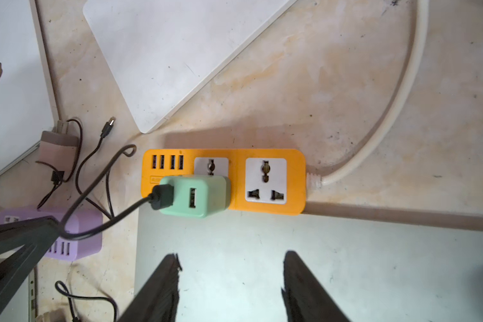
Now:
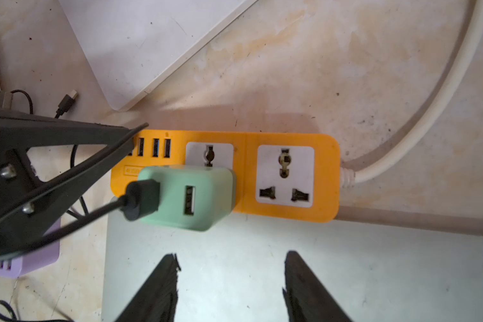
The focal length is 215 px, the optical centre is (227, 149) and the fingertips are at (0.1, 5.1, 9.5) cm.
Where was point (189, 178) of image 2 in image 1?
[192, 183]
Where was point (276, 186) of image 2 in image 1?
[259, 189]
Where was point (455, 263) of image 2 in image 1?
[402, 248]
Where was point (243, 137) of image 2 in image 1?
[235, 152]
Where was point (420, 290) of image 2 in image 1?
[375, 269]
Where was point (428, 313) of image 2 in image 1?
[382, 287]
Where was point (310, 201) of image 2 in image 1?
[284, 200]
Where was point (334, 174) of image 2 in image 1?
[301, 179]
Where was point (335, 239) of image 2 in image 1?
[309, 229]
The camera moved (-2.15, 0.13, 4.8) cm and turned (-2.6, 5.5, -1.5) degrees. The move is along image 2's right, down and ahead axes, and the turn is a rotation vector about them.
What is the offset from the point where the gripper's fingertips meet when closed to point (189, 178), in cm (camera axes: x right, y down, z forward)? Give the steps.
Same point in image 1: (192, 183)
Lens distortion: small
With the camera's turn undone = (192, 183) rotated by (2.6, -5.5, 1.5) degrees = (170, 172)
Parallax in x = 170 - 189 = -19 px
Pixels from centre = 170 - 227 = -57 px
Depth = (focal length · move right - pixels from centre · move ahead) / parallax = (215 · (-2.15) - (-57) · 4.8) / (-19) = (-462.25 - (-273.6)) / (-19) = -188.65 / (-19) = 9.9 cm
Right of the camera = (x - centre x) · depth / focal length = (189 - 227) · 9.9 / 215 = -1.7 cm
Down from the camera = (y - centre y) · depth / focal length = (178 - 149) · 9.9 / 215 = 1.3 cm
Offset = (right, down, depth) - fingertips = (-1.7, 1.3, 9.9) - (0.1, 5.1, 9.5) = (-1.8, -3.8, 0.4) cm
Between the fingers? no
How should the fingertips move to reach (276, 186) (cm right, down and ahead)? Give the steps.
Same point in image 1: (259, 189)
Lens distortion: small
With the camera's turn undone = (259, 189) rotated by (2.6, -5.5, 1.5) degrees = (237, 179)
Parallax in x = 237 - 276 = -39 px
Pixels from centre = 237 - 227 = 10 px
Depth = (focal length · move right - pixels from centre · move ahead) / parallax = (215 · (-2.15) - 10 · 4.8) / (-39) = (-462.25 - 48) / (-39) = -510.25 / (-39) = 13.1 cm
Right of the camera ≈ 3.0 cm
Down from the camera ≈ 2.1 cm
Offset = (right, down, depth) - fingertips = (3.0, 2.1, 13.1) - (0.1, 5.1, 9.5) = (2.9, -3.0, 3.6) cm
Between the fingers? no
